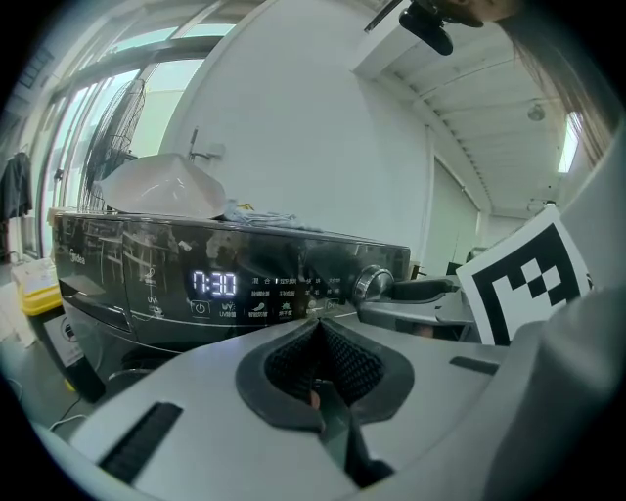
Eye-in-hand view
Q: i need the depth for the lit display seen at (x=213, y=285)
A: Around 11.1 centimetres.
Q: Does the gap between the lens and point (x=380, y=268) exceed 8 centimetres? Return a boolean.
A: True
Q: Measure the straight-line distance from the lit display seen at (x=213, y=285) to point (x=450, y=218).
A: Around 317.8 centimetres.
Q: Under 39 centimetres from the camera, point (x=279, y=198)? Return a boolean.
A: False
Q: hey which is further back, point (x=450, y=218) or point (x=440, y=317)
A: Point (x=450, y=218).
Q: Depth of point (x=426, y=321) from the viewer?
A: Around 8.3 centimetres.
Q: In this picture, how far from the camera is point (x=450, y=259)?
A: Around 232.0 centimetres.
